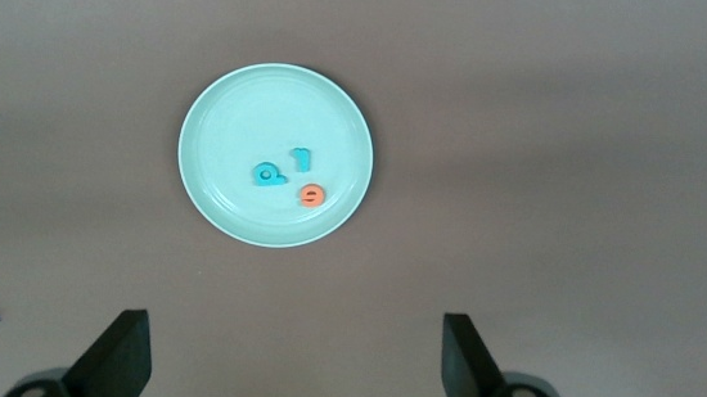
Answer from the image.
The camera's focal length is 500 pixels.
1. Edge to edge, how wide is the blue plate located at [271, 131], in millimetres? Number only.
198
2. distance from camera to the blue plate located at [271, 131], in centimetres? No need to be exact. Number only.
52
